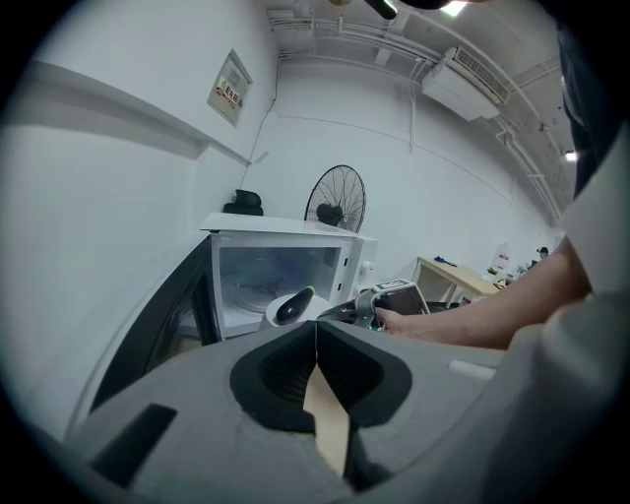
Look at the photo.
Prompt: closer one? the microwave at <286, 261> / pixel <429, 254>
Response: the microwave at <286, 261>

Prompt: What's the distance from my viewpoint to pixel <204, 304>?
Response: 0.2 meters

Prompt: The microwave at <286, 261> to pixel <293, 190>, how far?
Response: 1.2 meters

